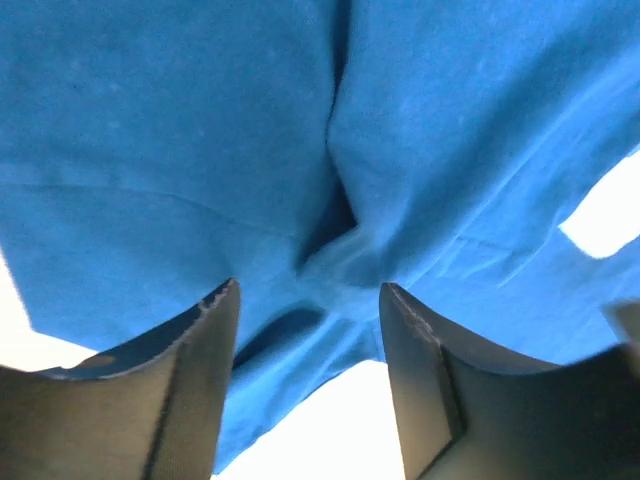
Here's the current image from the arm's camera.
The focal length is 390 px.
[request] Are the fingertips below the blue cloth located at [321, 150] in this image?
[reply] yes
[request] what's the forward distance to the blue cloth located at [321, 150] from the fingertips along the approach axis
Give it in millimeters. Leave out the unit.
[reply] 41
